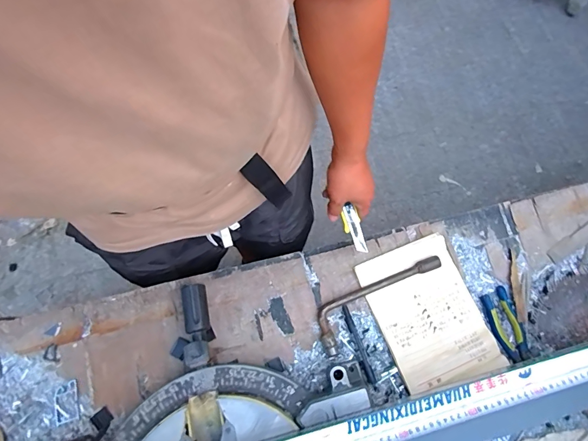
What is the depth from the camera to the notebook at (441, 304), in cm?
65.7
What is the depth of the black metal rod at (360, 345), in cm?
63.9
